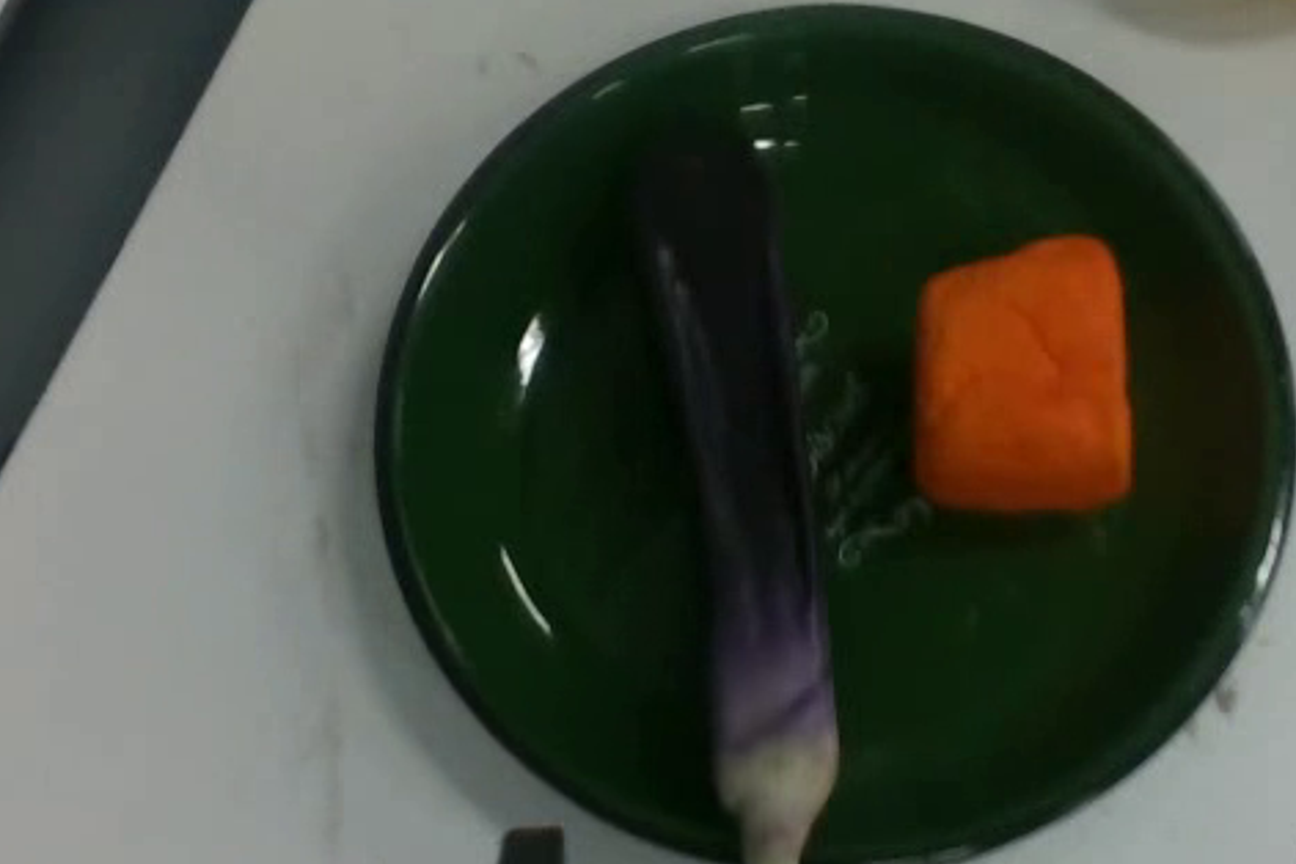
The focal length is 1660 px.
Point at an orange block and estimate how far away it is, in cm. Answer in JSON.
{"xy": [1022, 375], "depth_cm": 37.9}
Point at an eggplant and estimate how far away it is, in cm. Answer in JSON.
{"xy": [741, 513], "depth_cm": 38.3}
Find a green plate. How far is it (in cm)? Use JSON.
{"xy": [570, 386], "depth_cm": 43.5}
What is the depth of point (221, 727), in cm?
42.8
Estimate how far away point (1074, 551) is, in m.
0.41
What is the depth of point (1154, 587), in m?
0.40
